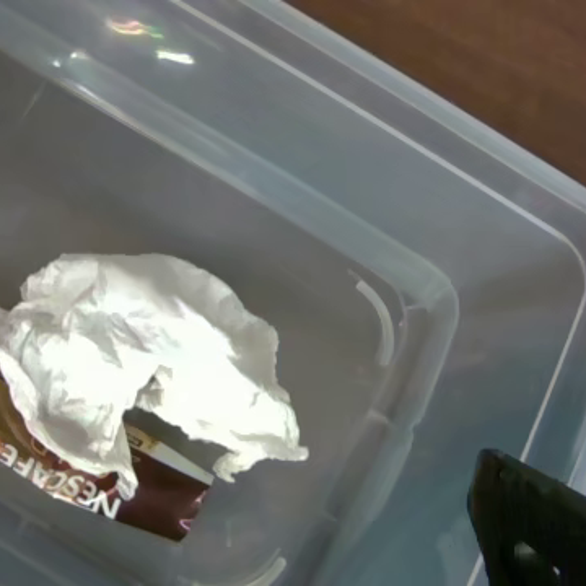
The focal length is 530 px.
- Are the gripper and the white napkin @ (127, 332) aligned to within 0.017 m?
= no
